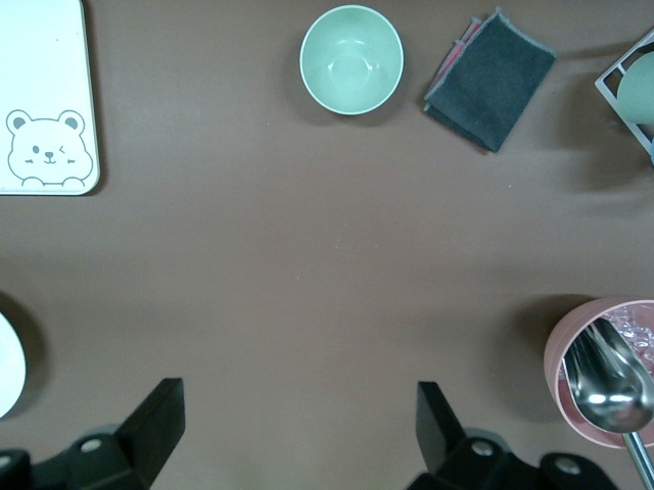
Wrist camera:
Depth of pixel x=30, y=450 from the viewer (inches)? Leave out the unit. Answer: 24.1
If you measured straight from pixel x=420, y=164 to pixel x=501, y=56 with a ruler, what would you get (inches)? Leave out the unit. Answer: 6.4
From this vantage point, how far off is pixel x=138, y=254 (inches)? Leave out the unit. Answer: 21.8
Measure the straight-line distance from pixel x=559, y=142 to pixel x=378, y=366. [inches] Leave out the unit. Answer: 15.5
Let me know whether pixel x=559, y=142 is farther from the camera than 50 inches. (yes/no) Answer: no
How far off is pixel x=203, y=162 from pixel x=138, y=254 (inches)? Leave out the unit. Answer: 6.4
Is it more than 50 inches from the camera to pixel x=501, y=56? (yes/no) Answer: no
